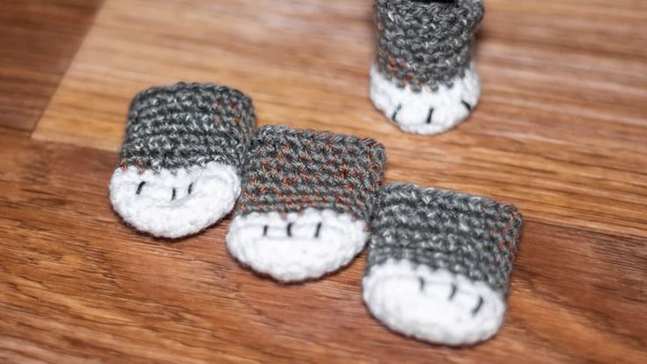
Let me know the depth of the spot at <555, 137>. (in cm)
49 cm, roughly.
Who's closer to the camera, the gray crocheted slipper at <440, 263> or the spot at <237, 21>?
The gray crocheted slipper at <440, 263> is closer to the camera.
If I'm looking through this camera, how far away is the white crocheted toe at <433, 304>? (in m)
Roughly 0.41 m.
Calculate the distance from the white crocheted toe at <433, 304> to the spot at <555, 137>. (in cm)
About 11 cm, straight-line.
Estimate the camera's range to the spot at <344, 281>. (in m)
The camera is 0.45 m from the spot at <344, 281>.
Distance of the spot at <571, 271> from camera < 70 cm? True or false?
true
